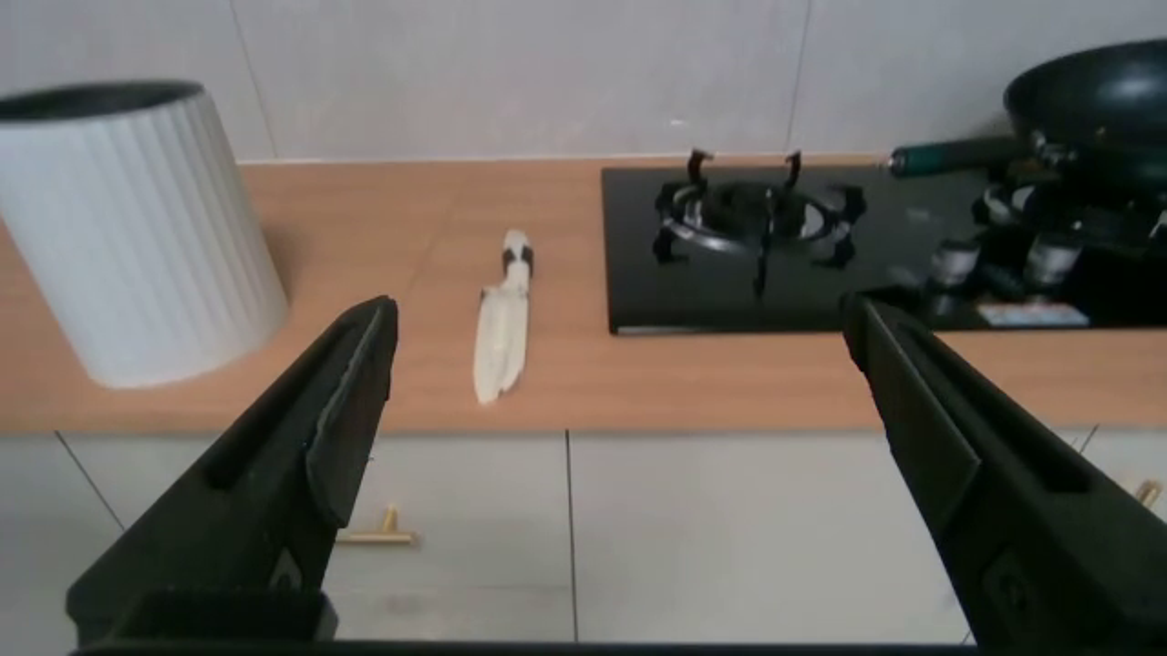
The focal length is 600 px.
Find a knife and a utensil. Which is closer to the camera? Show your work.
Knife: pixel (500, 347), depth ≈ 45.7 cm
Utensil: pixel (1084, 101), depth ≈ 73.6 cm
Depths: 45.7 < 73.6
Closer: knife
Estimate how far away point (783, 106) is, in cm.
90.1
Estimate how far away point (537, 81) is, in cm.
87.6
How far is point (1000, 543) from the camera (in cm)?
7.9
